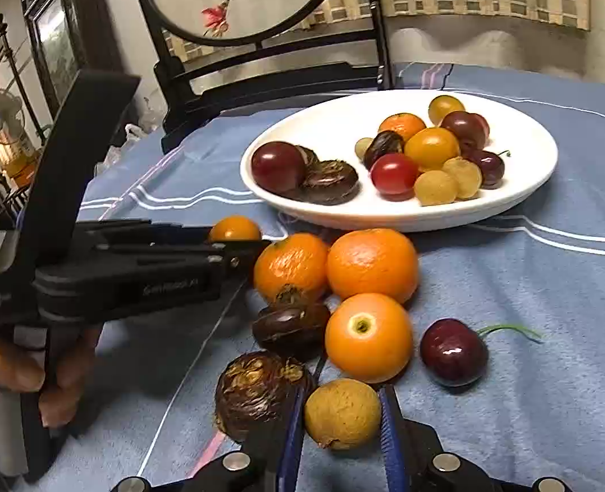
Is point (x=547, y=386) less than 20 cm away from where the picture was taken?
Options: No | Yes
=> Yes
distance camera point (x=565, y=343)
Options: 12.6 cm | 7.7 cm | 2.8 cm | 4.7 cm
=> 12.6 cm
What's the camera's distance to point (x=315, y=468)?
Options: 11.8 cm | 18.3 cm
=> 11.8 cm
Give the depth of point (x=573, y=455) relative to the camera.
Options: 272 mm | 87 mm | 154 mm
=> 87 mm
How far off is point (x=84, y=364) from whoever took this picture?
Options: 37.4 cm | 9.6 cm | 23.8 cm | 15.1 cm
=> 15.1 cm
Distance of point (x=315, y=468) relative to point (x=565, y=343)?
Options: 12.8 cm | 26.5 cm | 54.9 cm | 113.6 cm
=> 12.8 cm
